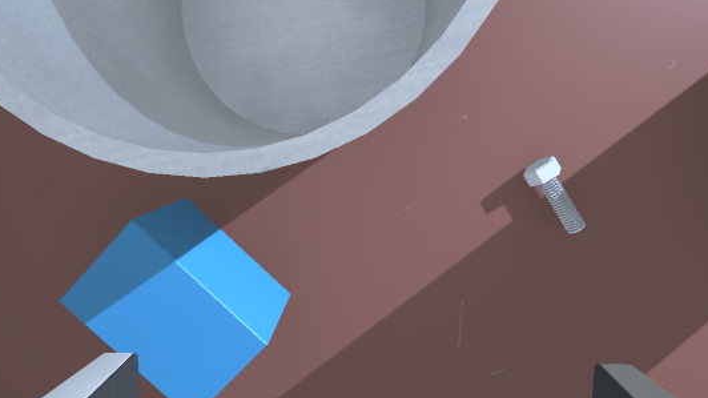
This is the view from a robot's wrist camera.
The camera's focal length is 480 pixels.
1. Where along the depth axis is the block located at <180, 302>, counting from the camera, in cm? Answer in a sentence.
Measured from the camera, the block located at <180, 302> is 12.5 cm away.
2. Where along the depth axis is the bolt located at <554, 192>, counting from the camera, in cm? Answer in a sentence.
Measured from the camera, the bolt located at <554, 192> is 14.9 cm away.
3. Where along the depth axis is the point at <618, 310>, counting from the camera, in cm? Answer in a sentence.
Measured from the camera, the point at <618, 310> is 16.2 cm away.
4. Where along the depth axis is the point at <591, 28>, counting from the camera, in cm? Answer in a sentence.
Measured from the camera, the point at <591, 28> is 14.8 cm away.
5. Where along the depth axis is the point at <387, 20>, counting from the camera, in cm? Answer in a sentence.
Measured from the camera, the point at <387, 20> is 14.5 cm away.
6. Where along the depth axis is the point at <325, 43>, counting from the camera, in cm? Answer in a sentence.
Measured from the camera, the point at <325, 43> is 14.7 cm away.
